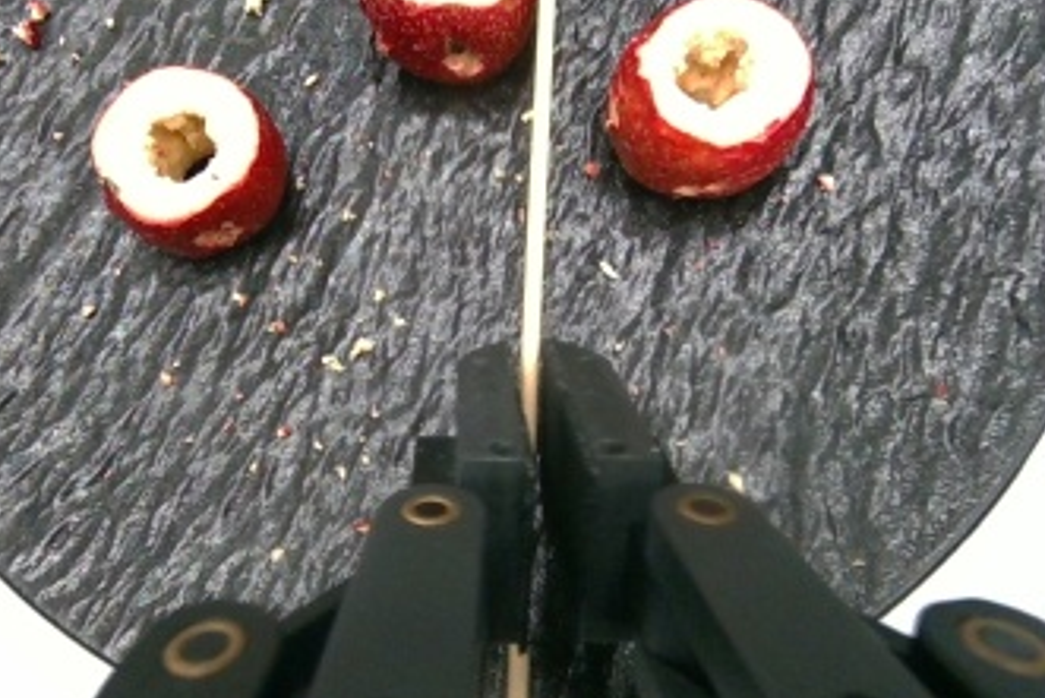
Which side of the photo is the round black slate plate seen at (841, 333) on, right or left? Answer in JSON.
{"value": "right"}
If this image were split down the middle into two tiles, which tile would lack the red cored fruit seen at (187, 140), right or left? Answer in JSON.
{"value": "right"}
